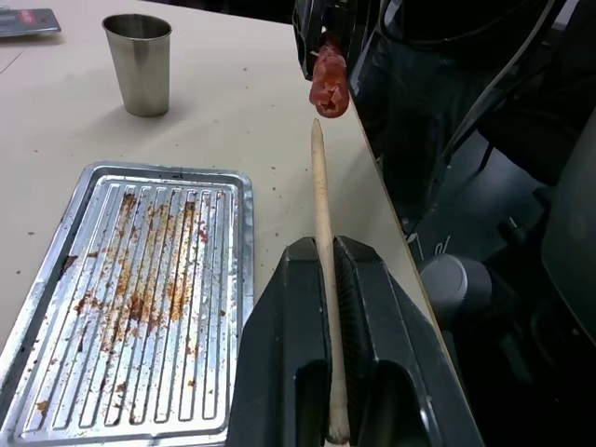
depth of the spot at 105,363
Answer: 21.0 cm
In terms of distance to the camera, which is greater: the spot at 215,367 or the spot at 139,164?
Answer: the spot at 139,164
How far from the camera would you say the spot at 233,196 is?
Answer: 31.7 cm
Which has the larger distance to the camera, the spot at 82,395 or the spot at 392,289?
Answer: the spot at 82,395
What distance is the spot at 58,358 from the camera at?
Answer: 20.6 cm
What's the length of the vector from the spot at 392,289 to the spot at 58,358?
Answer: 21.5 cm
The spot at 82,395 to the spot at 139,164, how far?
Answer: 19.5 cm
